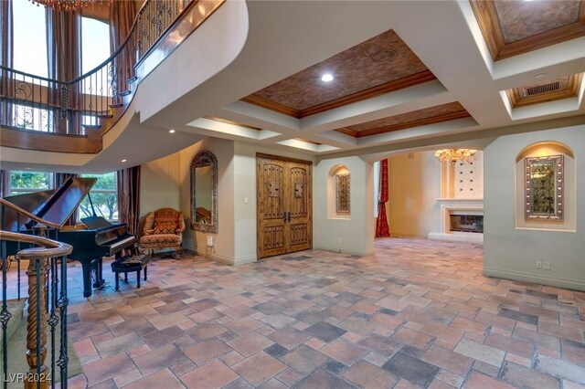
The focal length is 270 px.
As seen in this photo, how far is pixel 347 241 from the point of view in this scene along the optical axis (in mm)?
6922

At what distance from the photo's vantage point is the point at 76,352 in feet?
8.08

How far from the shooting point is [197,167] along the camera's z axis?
22.6ft

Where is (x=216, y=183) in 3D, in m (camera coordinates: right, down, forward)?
(-1.74, -0.26, 6.20)

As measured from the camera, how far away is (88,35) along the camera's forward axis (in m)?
7.24

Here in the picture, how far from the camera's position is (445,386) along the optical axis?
2.02 meters

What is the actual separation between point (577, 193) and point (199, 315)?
574 centimetres

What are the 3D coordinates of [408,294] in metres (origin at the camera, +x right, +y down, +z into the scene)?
(1.68, 1.45, 3.94)

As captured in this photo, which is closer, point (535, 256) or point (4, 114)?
point (535, 256)

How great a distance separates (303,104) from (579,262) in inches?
191

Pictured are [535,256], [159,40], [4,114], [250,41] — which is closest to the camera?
[250,41]

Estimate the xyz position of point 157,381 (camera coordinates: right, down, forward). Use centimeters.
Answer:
(-103, 142, 207)

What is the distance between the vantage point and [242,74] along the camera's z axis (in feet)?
8.25

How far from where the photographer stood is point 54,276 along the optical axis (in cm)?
183

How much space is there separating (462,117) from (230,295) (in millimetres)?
4828

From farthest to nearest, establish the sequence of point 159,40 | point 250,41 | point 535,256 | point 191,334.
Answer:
point 535,256 > point 159,40 > point 191,334 > point 250,41

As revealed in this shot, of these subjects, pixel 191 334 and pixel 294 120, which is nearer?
pixel 191 334

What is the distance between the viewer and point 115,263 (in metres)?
4.28

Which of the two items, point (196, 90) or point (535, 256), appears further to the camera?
point (535, 256)

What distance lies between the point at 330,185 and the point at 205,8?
5.40 m

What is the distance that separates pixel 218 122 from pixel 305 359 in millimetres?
3983

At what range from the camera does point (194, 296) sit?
12.8ft

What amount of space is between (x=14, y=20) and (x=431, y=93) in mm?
8955
